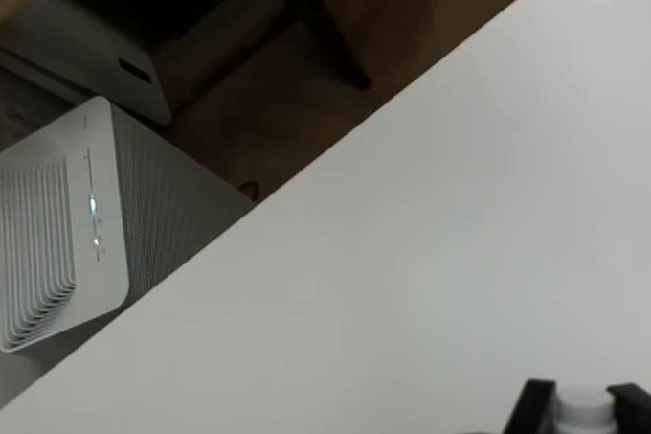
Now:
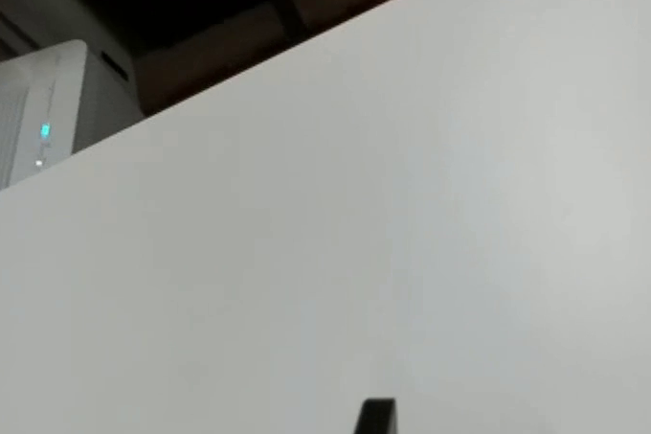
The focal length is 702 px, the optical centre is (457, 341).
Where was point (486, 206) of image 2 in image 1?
[553, 336]
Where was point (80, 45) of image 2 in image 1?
[101, 101]
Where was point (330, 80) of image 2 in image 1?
[366, 194]
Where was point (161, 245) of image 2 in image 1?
[238, 402]
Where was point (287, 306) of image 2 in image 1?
out of view
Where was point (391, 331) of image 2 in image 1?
out of view
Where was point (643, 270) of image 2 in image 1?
out of view
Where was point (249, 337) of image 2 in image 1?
out of view
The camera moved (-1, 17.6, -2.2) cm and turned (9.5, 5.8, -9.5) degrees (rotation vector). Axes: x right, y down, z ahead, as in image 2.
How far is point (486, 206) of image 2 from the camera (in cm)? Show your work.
Same point in image 1: (553, 336)
Lens distortion: small
Corrected for the turn = (553, 336) rotated by (-9.5, -5.8, 9.5) degrees = (472, 463)
Disparity in y = 463 - 206 = 257 px
Pixels from centre = 463 - 341 = 122 px
Depth = (focal length × move down - pixels from centre × move ahead) / disparity = (702 × 17.6 - 122 × (-2.2)) / 257 = (12355.2 - (-268.4)) / 257 = 12623.6 / 257 = 49.1 cm
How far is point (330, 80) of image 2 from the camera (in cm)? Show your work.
Same point in image 1: (366, 194)
Lens distortion: small
Corrected for the turn = (366, 194) rotated by (-9.5, -5.8, 9.5) degrees = (312, 292)
Disparity in y = 292 - 80 = 212 px
Pixels from centre = 292 - 341 = -49 px
Depth = (focal length × move down - pixels from centre × move ahead) / disparity = (702 × 17.6 - (-49) × (-2.2)) / 212 = (12355.2 - 107.8) / 212 = 12247.4 / 212 = 57.8 cm
